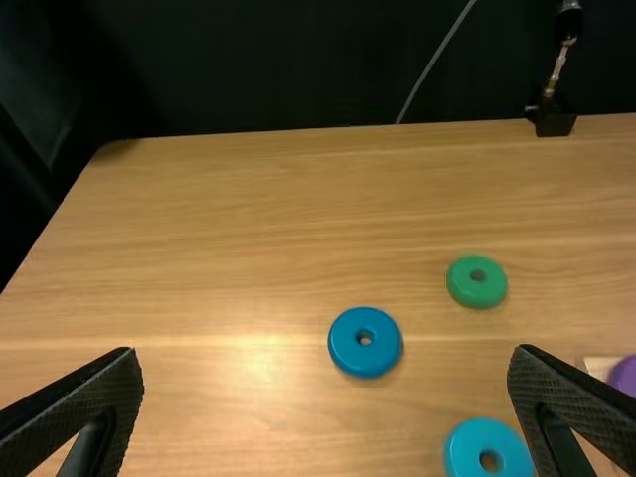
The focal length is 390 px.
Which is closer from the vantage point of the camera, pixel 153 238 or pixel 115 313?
pixel 115 313

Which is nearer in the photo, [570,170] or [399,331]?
[399,331]

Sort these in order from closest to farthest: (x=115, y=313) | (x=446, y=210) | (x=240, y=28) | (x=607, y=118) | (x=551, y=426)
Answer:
(x=551, y=426) < (x=115, y=313) < (x=446, y=210) < (x=240, y=28) < (x=607, y=118)

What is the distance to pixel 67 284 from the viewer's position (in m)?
0.446

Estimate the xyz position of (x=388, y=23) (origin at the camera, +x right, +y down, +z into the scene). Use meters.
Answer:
(0.086, -0.276, 0.499)

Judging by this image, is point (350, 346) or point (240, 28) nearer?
point (350, 346)

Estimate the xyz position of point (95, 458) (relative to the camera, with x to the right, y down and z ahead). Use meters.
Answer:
(-0.039, 0.038, 0.066)

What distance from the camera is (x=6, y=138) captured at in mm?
509

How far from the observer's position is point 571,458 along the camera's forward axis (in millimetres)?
63

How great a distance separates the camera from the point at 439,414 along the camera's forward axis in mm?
322

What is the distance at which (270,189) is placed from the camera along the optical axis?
0.522 metres

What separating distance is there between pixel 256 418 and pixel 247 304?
11.6 centimetres

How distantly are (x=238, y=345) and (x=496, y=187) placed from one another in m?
0.364

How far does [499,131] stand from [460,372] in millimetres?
376

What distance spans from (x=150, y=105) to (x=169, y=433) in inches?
18.62

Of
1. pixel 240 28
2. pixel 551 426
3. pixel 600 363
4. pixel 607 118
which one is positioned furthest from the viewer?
pixel 607 118

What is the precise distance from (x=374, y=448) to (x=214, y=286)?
22.9cm

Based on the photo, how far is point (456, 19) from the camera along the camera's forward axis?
1.626 ft

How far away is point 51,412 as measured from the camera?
0.061 meters

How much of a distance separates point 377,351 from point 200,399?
0.540ft

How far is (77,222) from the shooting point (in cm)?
51.3

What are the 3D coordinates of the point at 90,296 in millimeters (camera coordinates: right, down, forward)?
(-258, 67, 432)

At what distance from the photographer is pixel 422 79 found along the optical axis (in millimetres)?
546
